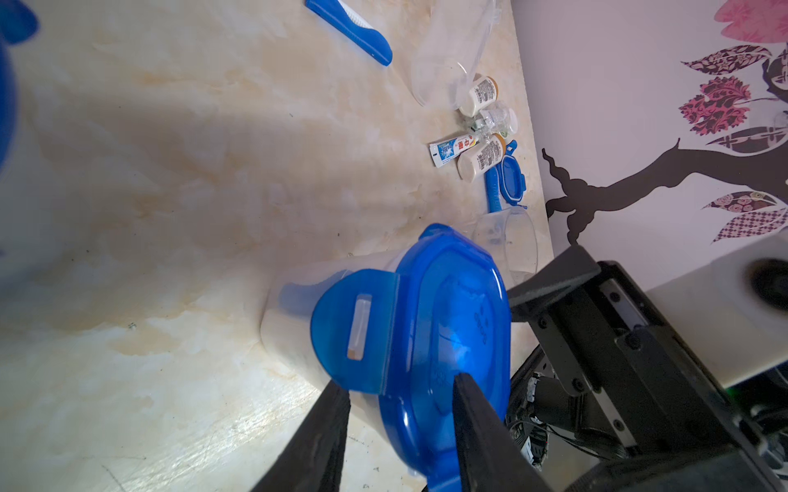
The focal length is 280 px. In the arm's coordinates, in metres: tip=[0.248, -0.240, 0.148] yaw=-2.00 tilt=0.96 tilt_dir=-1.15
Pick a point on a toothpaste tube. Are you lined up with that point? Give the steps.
Toothpaste tube: pixel (447, 149)
Where the gripper would land, going straight down: (397, 391)
Gap right in the image ≈ 0.205 m
Gap up in the image ≈ 0.205 m
Image right, in the arm's axes = (cos(yaw), sin(yaw)) = (cos(-2.00), sin(-2.00)) = (-0.416, -0.909)
Image up, in the arm's axes = (-sin(yaw), cos(yaw)) = (0.909, -0.416)
Move = gap right × image right + gap up × image up = 0.205 × (-0.416, -0.909) + 0.205 × (0.909, -0.416) = (0.101, -0.272) m
Target = tip + move = (0.248, -0.240) + (0.101, -0.272) = (0.349, -0.512) m
Distance to move = √(0.101² + (-0.272)²) = 0.290 m
Lined up (within 0.02 m)? 0.290 ≥ 0.02, so no
